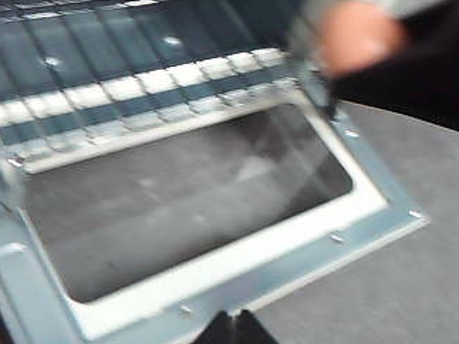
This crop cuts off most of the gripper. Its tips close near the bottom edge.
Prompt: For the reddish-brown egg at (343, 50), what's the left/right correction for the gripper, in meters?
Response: 0.063 meters right

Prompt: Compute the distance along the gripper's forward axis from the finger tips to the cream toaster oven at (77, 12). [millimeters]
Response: 391 millimeters

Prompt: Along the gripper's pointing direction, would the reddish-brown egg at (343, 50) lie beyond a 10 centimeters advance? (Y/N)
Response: Y

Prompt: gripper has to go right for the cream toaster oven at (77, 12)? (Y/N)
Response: N

